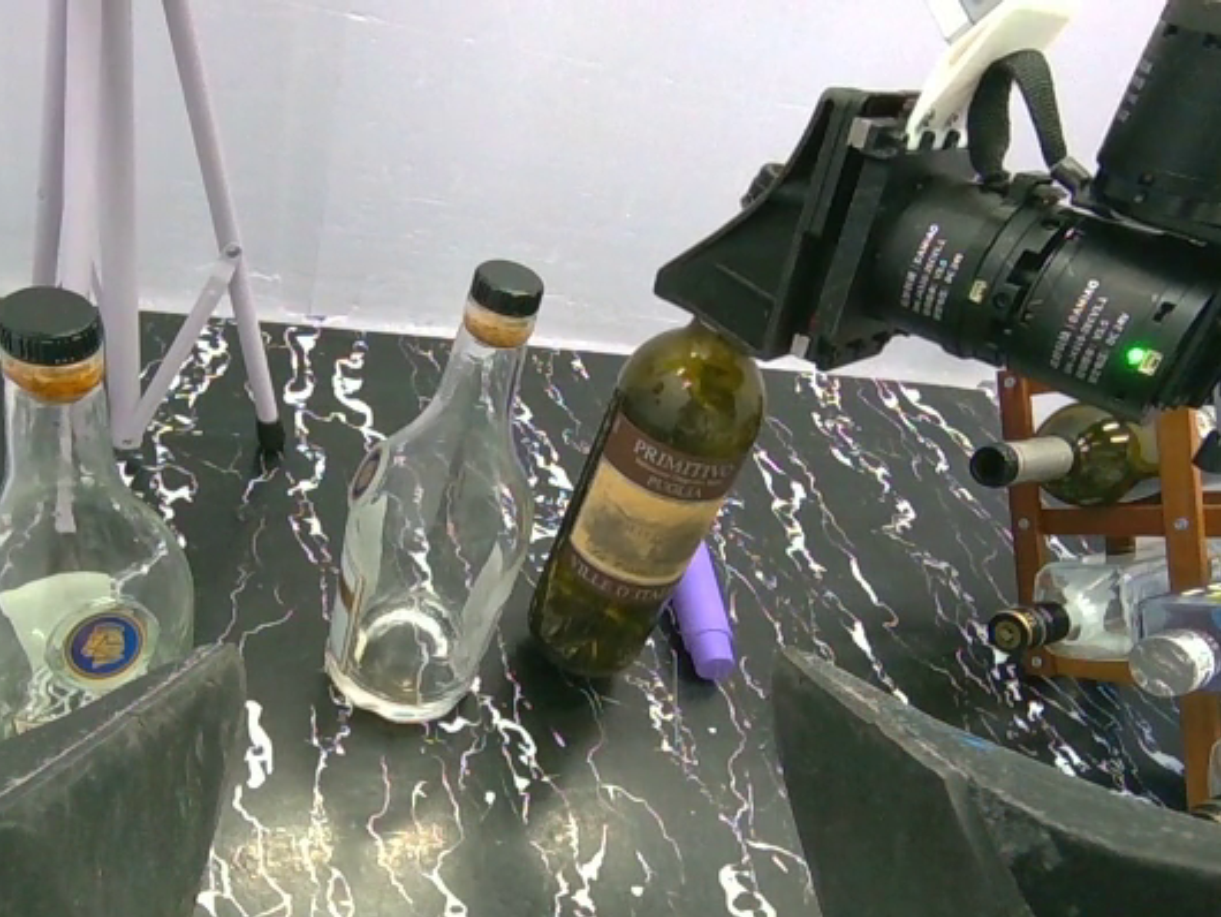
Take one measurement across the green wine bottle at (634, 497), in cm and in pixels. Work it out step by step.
Real size ≈ 6.9 cm
Edges: (584, 472), (706, 532)
Size in pixels = sqrt((706 - 584)^2 + (532 - 472)^2) = 136 px
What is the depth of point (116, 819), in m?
0.10
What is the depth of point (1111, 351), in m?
0.28
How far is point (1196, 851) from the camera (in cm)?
6.5
